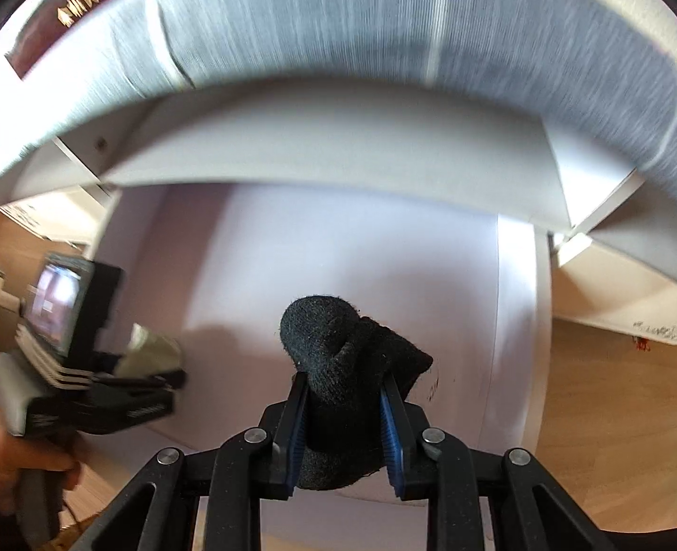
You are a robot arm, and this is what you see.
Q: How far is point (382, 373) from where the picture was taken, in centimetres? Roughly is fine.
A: around 11 cm
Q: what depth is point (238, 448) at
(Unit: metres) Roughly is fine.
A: around 0.07 m
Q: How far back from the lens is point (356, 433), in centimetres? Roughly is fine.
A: around 10 cm
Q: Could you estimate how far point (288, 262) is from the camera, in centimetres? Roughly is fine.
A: around 25 cm
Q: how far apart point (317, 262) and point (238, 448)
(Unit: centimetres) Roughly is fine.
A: around 18 cm
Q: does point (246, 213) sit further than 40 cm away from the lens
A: no
